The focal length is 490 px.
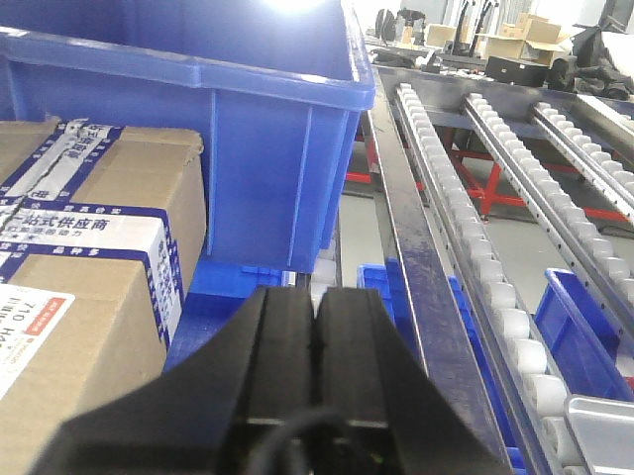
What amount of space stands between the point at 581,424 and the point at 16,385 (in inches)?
13.57

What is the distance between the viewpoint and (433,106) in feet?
3.550

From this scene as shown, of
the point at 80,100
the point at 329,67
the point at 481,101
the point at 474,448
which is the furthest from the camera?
the point at 481,101

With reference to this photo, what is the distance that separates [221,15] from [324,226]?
432 mm

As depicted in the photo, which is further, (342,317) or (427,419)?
(342,317)

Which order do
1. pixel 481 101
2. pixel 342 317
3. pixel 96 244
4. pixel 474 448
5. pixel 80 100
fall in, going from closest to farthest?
pixel 474 448, pixel 342 317, pixel 96 244, pixel 80 100, pixel 481 101

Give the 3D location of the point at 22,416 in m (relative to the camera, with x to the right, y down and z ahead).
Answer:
(-0.107, 0.078, 0.188)

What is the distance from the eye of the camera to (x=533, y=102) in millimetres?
1126

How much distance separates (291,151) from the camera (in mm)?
359

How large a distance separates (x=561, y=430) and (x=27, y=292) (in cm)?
34.4

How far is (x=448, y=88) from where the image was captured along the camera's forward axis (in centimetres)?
106.6

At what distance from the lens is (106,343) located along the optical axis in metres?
0.220

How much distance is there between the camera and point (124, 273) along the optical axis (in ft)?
0.814

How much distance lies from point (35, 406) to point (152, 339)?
0.300ft

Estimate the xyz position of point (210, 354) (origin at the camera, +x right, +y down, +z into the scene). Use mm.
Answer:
(-16, 25, 86)

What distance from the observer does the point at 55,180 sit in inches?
11.79

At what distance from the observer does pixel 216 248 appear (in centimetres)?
41.2

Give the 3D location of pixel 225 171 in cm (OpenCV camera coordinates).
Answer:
(-5.8, -3.2, 36.9)

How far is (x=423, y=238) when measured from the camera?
1.504 ft

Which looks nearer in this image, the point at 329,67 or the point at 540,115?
the point at 329,67

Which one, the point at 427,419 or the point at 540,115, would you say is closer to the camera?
the point at 427,419

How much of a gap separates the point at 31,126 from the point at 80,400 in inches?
8.79

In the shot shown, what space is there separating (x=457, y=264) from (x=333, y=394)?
0.500 meters
